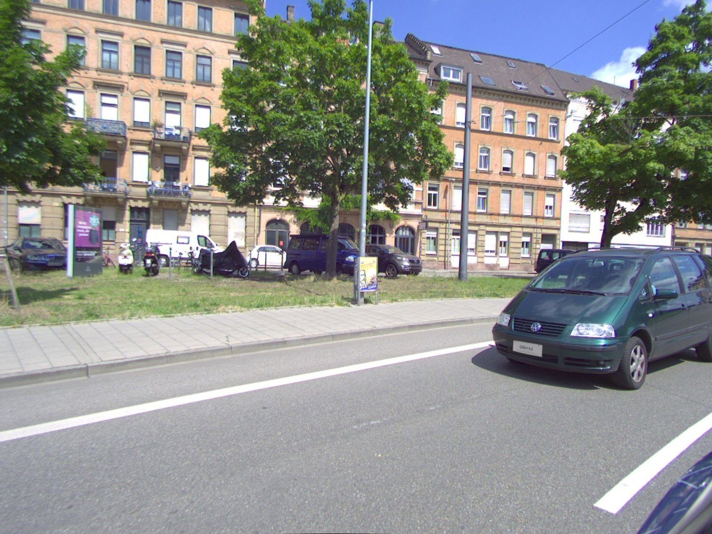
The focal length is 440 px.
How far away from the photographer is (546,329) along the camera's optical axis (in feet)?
19.0

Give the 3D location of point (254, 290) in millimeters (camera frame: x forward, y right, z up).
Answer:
(13624, -3179, -707)

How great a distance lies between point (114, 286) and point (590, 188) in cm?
2112

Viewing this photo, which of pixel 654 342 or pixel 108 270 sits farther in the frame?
pixel 108 270

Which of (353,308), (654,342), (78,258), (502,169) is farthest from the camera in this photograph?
(502,169)

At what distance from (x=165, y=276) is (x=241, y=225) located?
15.3m

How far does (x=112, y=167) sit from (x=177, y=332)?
101ft

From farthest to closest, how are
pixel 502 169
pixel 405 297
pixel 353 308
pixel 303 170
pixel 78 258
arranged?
1. pixel 502 169
2. pixel 303 170
3. pixel 78 258
4. pixel 405 297
5. pixel 353 308

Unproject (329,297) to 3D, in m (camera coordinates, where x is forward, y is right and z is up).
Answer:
(12.04, -0.72, -0.79)

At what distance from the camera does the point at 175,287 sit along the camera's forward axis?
1337 centimetres

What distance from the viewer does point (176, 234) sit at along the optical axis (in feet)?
86.3

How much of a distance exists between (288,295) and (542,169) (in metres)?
33.6

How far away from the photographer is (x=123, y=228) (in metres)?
28.8

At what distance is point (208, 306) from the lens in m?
10.2

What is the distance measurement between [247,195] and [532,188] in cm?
3060

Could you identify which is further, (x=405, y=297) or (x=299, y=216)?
(x=299, y=216)

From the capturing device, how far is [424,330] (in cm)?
926

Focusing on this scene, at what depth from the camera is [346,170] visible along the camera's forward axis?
60.6 feet

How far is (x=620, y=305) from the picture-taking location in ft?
18.5

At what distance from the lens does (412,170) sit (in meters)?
16.3

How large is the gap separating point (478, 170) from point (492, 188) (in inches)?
78.6

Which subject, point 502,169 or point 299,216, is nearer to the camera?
point 299,216

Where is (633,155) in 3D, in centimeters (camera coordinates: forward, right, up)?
(1894, 1154, 447)
